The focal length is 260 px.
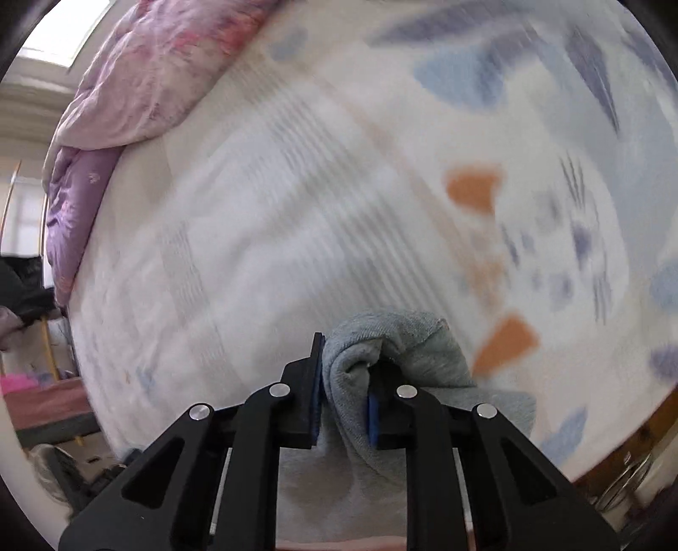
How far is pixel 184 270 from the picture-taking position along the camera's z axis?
12.59 inches

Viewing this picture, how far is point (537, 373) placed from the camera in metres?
0.175

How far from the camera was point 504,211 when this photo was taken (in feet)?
0.599

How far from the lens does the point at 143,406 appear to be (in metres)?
0.408

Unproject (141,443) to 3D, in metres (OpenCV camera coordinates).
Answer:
(-0.523, 0.444, 0.439)

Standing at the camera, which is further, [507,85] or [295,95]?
[295,95]

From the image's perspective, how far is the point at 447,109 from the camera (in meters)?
0.200

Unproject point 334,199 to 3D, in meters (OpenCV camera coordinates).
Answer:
(-0.003, -0.074, 0.241)

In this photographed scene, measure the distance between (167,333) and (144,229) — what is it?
0.647 feet

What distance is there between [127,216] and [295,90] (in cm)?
43.6

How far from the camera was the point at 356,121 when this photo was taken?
23.5 centimetres

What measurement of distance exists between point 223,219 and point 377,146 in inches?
7.83

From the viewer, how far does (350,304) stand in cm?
23.0

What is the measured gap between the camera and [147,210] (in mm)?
375

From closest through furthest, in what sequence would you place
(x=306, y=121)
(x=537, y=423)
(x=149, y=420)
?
1. (x=537, y=423)
2. (x=306, y=121)
3. (x=149, y=420)

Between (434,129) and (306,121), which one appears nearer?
(434,129)

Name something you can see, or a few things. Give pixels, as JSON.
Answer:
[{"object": "quilt", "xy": [140, 84]}]

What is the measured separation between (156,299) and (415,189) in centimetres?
40.9
